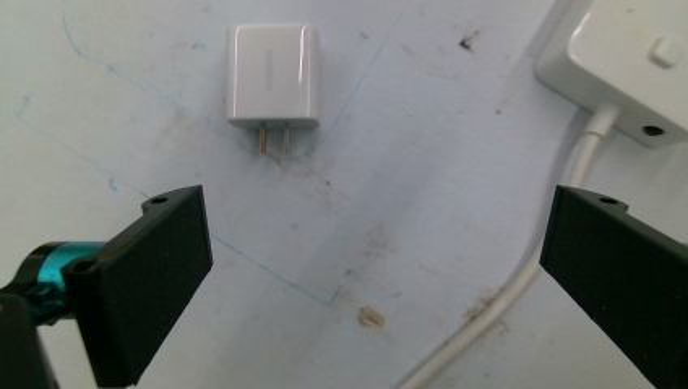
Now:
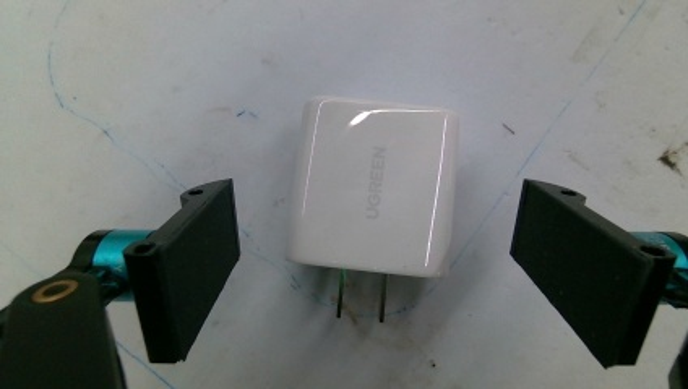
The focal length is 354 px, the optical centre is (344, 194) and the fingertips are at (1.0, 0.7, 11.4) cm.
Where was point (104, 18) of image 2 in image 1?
out of view
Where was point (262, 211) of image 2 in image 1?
[215, 105]
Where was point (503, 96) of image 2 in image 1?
[359, 14]
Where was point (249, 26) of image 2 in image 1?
out of view
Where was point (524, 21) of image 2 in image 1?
out of view
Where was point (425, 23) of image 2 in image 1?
out of view
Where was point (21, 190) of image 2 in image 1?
[66, 110]
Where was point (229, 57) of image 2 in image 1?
[181, 10]
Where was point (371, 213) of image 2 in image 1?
[268, 87]
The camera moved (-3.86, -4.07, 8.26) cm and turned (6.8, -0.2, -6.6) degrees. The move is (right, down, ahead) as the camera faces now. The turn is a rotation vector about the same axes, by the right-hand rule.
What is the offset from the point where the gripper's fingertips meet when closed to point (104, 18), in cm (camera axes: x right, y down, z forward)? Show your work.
In image 1: out of view, so can't triangulate
Estimated depth: about 13.5 cm
Right of the camera: about -9.3 cm
Down from the camera: about -6.8 cm
From the fingertips = (right, down, depth) - fingertips = (-9.3, -6.8, 13.5) - (1.0, 0.7, 11.4) = (-10.3, -7.5, 2.1) cm
Between the fingers? no
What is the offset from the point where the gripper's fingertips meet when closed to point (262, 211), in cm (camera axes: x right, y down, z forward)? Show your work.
In image 1: (215, 105)
Lens distortion: small
With the camera's turn undone = (215, 105) rotated by (-6.8, 0.2, 6.6) degrees = (228, 135)
Parallax in y = 135 - 211 = -76 px
Pixels from centre = 135 - 194 = -59 px
Depth = (focal length * move down - pixels from centre * move ahead) / parallax = (354 * (-4.07) - (-59) * 8.26) / (-76) = (-1440.78 - (-487.34)) / (-76) = -953.44 / (-76) = 12.5 cm
Right of the camera = (x - centre x) * depth / focal length = (262 - 344) * 12.5 / 354 = -2.9 cm
Down from the camera = (y - centre y) * depth / focal length = (211 - 194) * 12.5 / 354 = 0.6 cm
From the fingertips = (right, down, depth) - fingertips = (-2.9, 0.6, 12.5) - (1.0, 0.7, 11.4) = (-3.9, -0.1, 1.1) cm
Between the fingers? maybe
